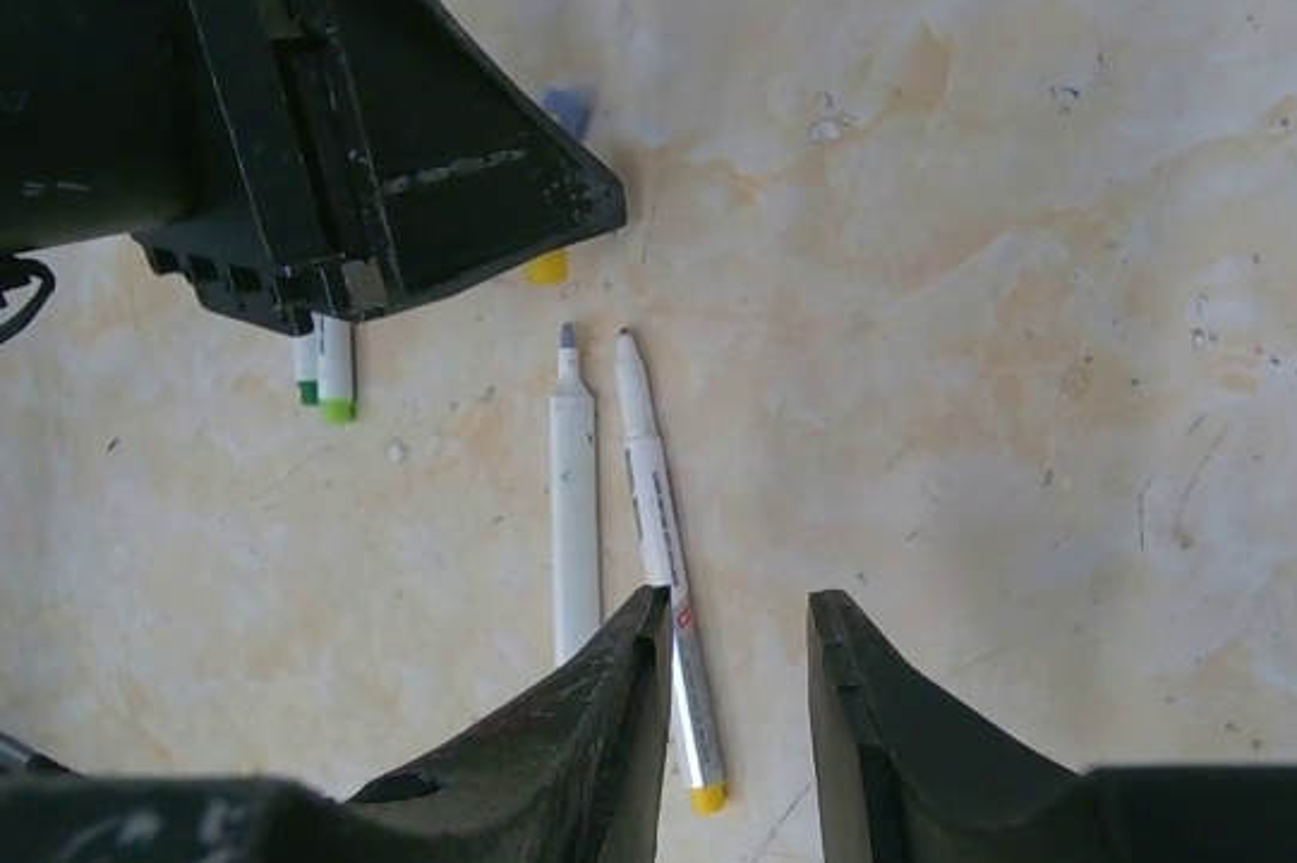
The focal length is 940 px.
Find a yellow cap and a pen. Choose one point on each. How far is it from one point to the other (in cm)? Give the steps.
Yellow cap: pixel (710, 797), depth ~ 24.3 cm
Pen: pixel (641, 439), depth ~ 24.9 cm
Difference across the image ~ 9.5 cm
Depth difference = 24.9 - 24.3 = 0.6 cm
Distance = sqrt(difference across the image**2 + depth difference**2) = sqrt(9.5**2 + 0.6**2) = 9.5 cm
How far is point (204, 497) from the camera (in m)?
0.35
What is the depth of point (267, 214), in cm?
15.7
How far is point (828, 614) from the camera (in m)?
0.13
